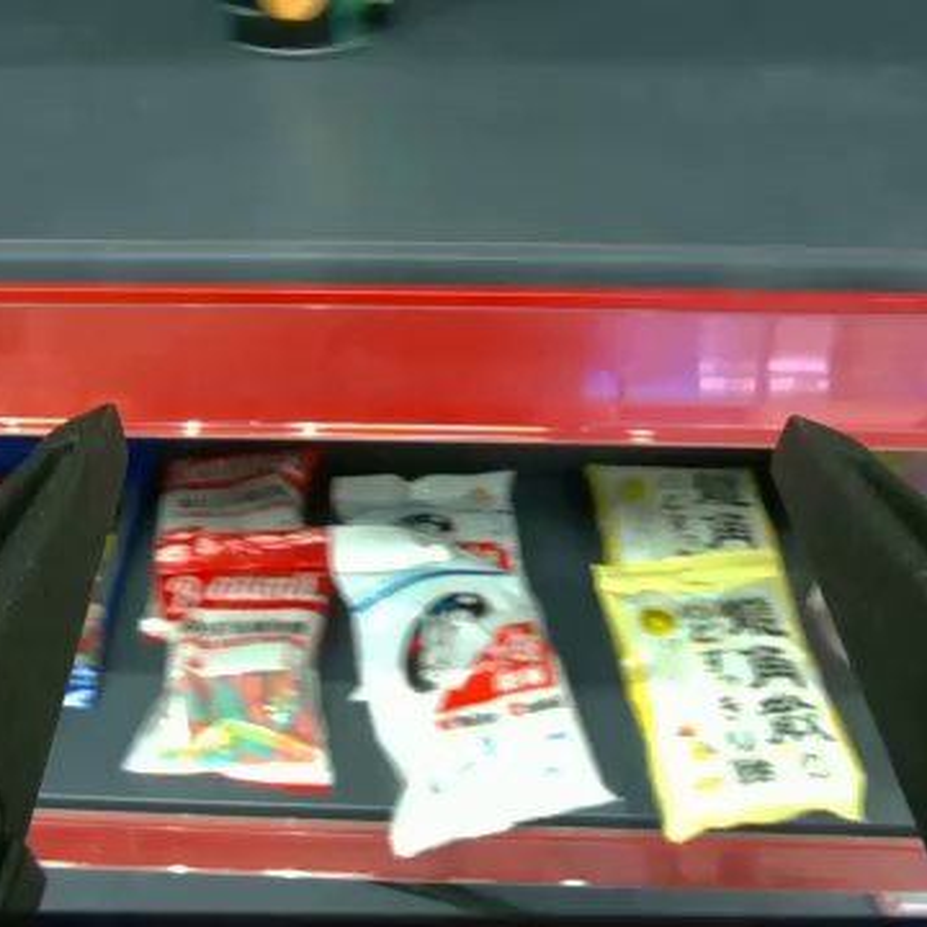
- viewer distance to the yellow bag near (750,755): 438 millimeters
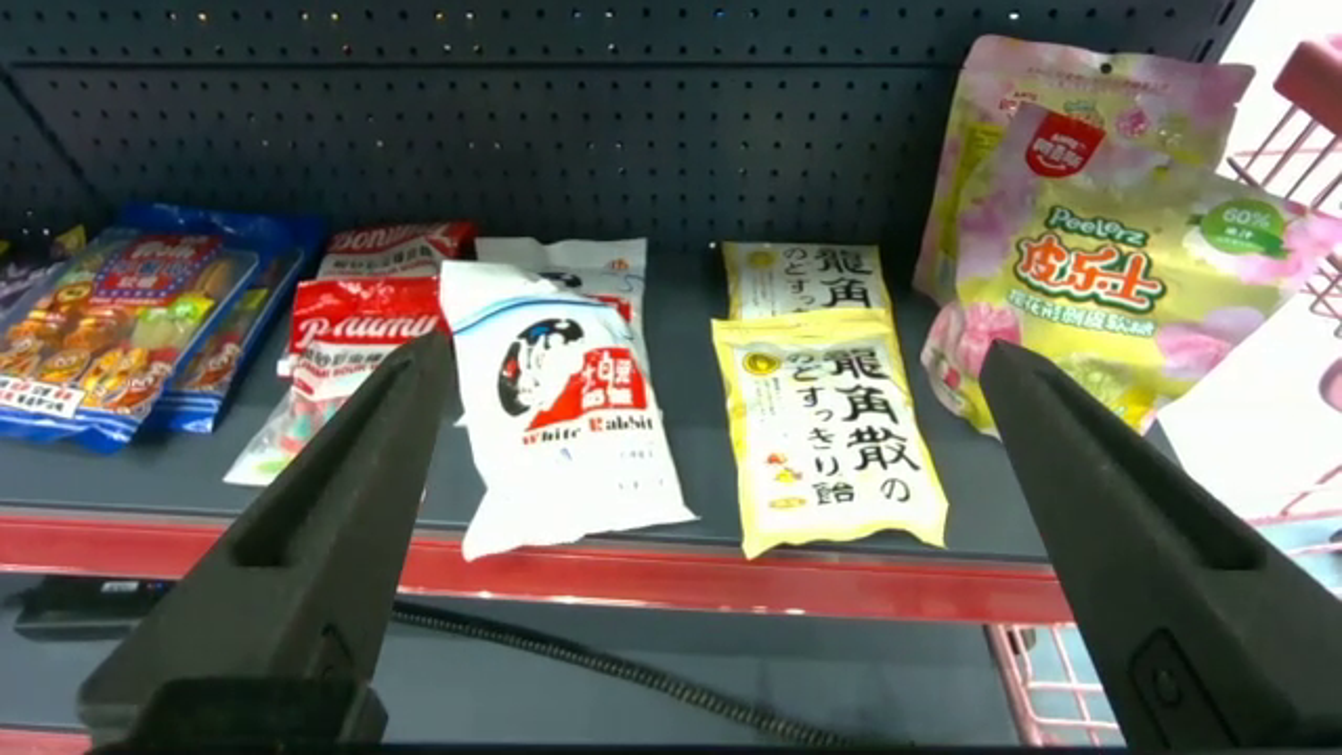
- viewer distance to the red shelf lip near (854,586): 349 millimeters
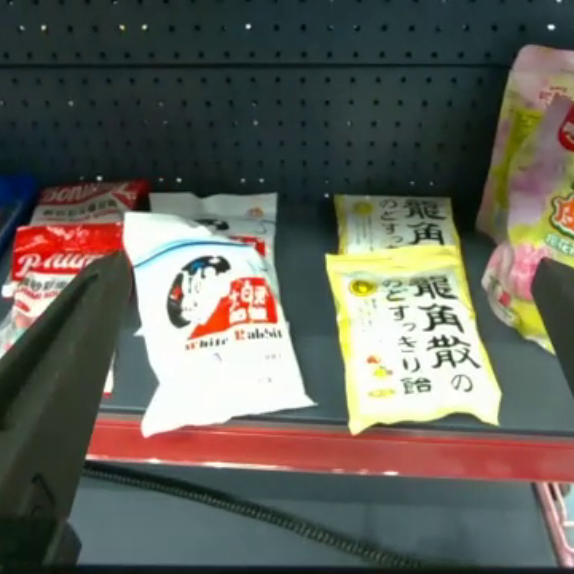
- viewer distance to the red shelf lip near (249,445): 358 millimeters
